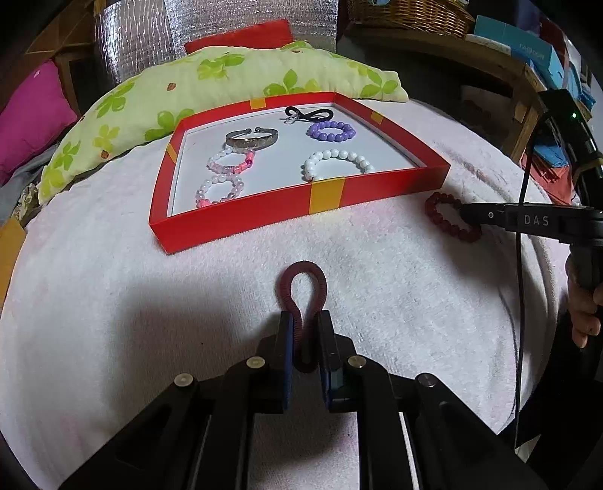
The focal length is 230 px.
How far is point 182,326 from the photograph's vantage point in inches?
4.83

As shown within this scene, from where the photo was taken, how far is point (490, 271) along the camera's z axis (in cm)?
14.3

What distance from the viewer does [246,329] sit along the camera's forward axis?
123mm

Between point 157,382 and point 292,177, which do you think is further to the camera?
point 292,177

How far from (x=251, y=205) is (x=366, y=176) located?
0.283 feet

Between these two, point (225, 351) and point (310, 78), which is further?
point (310, 78)

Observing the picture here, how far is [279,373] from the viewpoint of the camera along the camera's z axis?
7.6 cm

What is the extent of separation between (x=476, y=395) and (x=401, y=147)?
26.3 centimetres

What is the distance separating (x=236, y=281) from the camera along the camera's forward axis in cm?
14.1

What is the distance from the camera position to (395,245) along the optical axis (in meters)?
0.156

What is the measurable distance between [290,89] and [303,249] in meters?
0.375

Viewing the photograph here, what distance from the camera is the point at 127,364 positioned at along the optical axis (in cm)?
10.4

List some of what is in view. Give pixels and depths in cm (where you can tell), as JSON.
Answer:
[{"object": "metal bangle", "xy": [253, 142]}, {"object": "black hair tie", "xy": [309, 114]}, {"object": "maroon hair tie", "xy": [303, 298]}, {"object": "pink towel", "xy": [113, 302], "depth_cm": 12.9}, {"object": "white bead bracelet", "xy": [337, 164]}, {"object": "purple bead bracelet", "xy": [332, 132]}]

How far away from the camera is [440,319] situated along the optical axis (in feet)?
0.404

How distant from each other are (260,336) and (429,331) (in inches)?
3.90

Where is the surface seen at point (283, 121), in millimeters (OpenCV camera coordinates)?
(-25, -195, 287)

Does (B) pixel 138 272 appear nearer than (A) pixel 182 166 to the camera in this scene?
Yes

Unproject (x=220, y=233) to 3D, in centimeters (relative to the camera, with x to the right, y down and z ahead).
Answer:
(-5.8, -1.8, 15.8)
